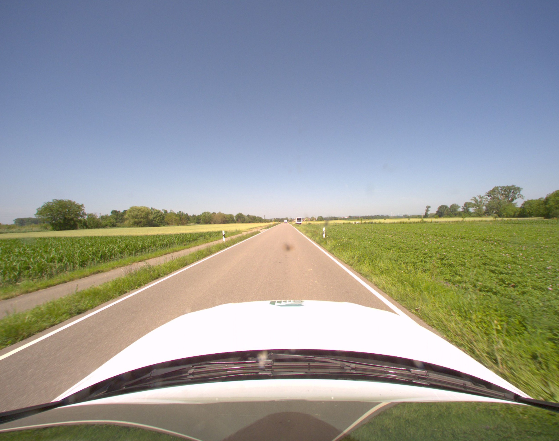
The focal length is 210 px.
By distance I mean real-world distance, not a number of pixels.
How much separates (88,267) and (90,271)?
1712 mm

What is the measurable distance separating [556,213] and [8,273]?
121 m

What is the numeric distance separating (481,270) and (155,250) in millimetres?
17137

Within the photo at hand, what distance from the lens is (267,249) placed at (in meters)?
11.6

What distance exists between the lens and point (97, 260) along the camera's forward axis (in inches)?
418

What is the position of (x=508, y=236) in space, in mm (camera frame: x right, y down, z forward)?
(20832, 1439, 19007)

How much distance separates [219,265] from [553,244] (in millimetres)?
19815

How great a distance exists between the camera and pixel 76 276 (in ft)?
27.0

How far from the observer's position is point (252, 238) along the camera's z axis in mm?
20319

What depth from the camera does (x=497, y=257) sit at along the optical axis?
826 cm

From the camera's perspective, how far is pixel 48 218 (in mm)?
81875

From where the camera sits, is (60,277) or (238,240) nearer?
(60,277)

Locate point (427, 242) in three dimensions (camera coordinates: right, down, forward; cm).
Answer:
(951, 140, 1352)

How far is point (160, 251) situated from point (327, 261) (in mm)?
11859

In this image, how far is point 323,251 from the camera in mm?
10448

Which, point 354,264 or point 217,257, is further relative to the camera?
point 217,257

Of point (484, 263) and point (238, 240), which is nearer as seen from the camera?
point (484, 263)

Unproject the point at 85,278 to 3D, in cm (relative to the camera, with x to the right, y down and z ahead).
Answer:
(-739, 218, 831)

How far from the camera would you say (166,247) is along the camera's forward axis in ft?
54.4

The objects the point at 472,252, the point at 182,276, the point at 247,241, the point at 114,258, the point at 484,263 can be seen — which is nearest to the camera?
the point at 182,276

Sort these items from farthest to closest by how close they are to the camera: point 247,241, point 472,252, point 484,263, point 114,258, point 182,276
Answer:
1. point 247,241
2. point 114,258
3. point 472,252
4. point 484,263
5. point 182,276

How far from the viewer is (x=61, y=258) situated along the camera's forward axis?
969 cm

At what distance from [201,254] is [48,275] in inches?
217
